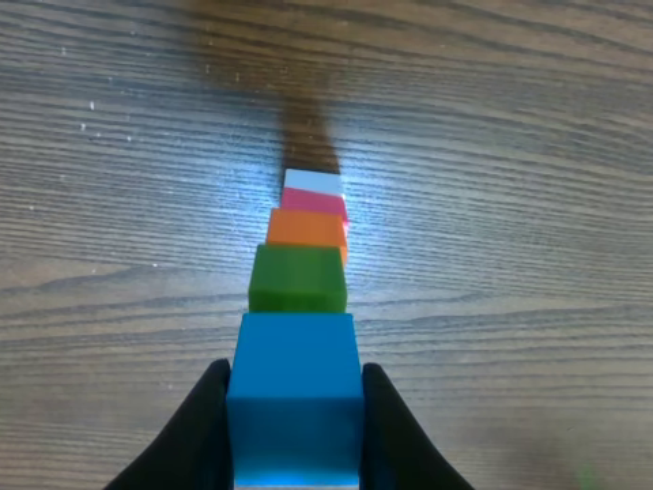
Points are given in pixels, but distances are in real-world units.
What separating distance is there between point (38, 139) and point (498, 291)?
239 millimetres

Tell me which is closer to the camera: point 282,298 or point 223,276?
point 282,298

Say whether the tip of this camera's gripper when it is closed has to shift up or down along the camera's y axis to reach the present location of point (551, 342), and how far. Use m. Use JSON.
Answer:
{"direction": "down", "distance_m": 0.024}

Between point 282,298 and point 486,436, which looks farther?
point 486,436

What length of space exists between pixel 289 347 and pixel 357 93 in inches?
5.30

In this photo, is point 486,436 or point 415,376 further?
point 486,436

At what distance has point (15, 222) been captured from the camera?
211 mm

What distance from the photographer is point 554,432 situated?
293 mm

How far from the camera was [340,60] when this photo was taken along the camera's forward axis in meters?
0.19

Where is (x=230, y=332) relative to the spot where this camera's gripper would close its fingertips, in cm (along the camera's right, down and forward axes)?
(-4.8, 1.8, 14.7)

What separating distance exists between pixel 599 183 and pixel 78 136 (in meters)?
0.24

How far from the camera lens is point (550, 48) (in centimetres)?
19.2

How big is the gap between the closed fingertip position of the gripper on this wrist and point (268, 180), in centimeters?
12.8

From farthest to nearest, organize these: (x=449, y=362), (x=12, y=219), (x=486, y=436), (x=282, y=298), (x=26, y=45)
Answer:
(x=486, y=436)
(x=449, y=362)
(x=12, y=219)
(x=26, y=45)
(x=282, y=298)

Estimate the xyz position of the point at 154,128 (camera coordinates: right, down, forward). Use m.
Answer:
(-0.077, -0.052, 0.195)

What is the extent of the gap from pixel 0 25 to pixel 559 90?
236 millimetres

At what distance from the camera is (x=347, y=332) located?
0.329 ft

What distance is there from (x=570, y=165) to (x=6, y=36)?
0.25 meters

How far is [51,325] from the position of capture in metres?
0.24

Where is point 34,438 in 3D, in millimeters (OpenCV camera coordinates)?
(-189, 126, 275)

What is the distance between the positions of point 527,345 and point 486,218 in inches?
3.43

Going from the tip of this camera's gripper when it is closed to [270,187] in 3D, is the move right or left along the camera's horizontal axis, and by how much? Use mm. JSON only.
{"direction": "left", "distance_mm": 22}

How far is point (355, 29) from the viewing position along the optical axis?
0.18 meters

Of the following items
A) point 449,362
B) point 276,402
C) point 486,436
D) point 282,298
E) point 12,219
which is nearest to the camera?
point 276,402

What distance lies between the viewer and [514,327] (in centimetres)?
25.5

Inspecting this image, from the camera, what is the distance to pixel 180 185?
20.8 centimetres

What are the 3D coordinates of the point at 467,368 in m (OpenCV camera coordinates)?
(0.082, 0.073, 0.266)
